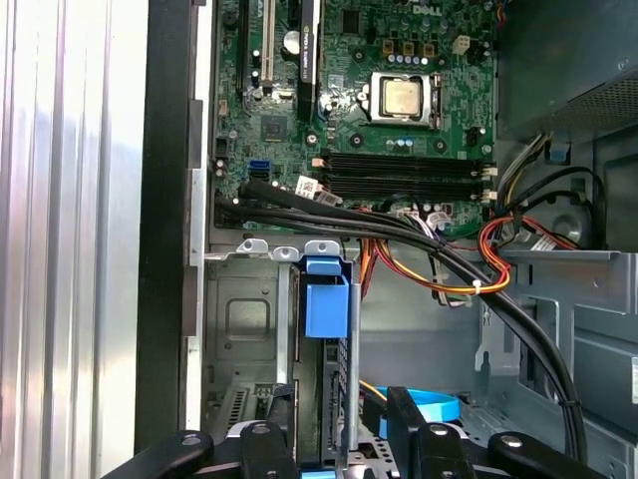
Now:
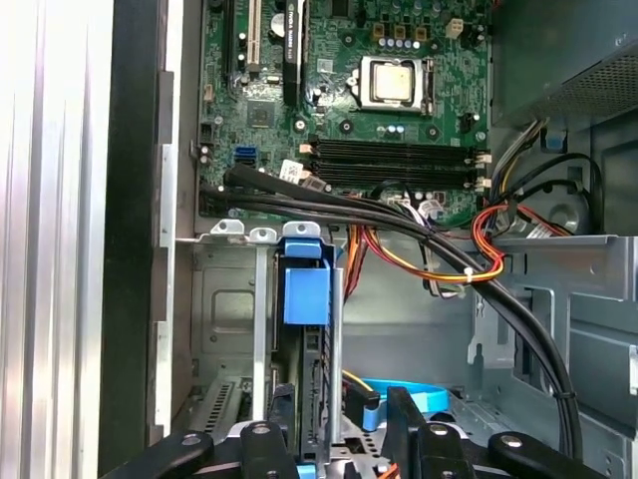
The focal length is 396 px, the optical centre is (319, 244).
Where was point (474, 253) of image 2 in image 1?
[480, 264]
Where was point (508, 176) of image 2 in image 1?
[513, 188]
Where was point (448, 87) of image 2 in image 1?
[455, 101]
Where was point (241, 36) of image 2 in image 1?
[255, 53]
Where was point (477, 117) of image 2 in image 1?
[483, 130]
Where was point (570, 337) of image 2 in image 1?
[575, 347]
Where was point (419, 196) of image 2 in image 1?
[427, 207]
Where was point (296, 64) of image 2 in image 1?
[311, 83]
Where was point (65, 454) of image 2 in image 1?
[84, 458]
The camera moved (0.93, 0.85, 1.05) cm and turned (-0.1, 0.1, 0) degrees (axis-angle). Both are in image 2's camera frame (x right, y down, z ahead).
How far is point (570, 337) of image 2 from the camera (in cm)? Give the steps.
In image 1: (575, 347)
Lens distortion: small
With the camera's turn undone = (575, 347) rotated by (0.1, -0.1, 0) degrees = (574, 346)
Parallax in y = 346 - 337 = 9 px, too small to triangulate
Depth ≈ 24.7 cm
